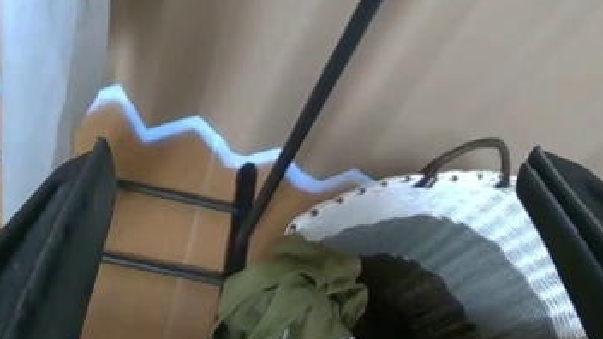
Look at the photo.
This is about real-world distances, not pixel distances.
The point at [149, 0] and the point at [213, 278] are 50 cm apart.
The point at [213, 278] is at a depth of 103 cm.
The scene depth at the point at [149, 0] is 95 cm.
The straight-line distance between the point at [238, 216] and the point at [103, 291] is 29 cm.
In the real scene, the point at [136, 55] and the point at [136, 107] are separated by 14 cm, point to point.
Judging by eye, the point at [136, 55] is 107 cm from the camera.
